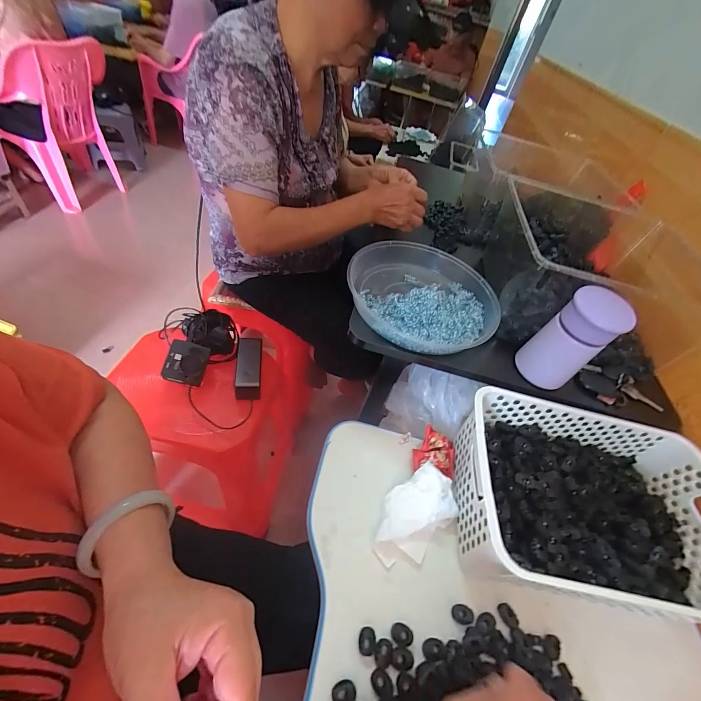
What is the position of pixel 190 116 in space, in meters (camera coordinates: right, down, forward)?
(-0.300, -0.439, 0.617)

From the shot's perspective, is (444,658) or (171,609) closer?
(171,609)

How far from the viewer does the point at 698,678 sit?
0.363 metres

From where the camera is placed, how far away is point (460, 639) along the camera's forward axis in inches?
13.18

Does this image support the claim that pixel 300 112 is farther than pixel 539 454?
Yes

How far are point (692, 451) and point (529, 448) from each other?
0.216m

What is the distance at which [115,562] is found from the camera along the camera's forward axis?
0.222 meters

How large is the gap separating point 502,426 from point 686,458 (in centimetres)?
24.3

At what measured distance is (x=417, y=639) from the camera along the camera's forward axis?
32.9 centimetres

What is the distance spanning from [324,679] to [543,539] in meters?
0.254

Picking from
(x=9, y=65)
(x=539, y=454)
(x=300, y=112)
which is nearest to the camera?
(x=539, y=454)

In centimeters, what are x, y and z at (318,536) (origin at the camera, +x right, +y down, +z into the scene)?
(-3.6, 21.3, 37.7)

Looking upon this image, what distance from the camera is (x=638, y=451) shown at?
1.544 ft

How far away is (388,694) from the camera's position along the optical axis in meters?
0.299

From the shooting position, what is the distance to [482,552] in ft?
1.277

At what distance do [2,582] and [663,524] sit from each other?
25.70 inches

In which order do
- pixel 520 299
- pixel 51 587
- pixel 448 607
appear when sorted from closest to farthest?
1. pixel 51 587
2. pixel 448 607
3. pixel 520 299

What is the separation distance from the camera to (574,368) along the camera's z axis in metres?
0.439

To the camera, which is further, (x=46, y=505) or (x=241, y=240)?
(x=241, y=240)

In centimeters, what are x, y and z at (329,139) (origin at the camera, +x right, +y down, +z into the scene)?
(-4.6, -46.2, 72.1)

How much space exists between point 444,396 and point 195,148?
655mm

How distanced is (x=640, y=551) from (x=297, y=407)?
845mm

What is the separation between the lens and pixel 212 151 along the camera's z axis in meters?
0.565
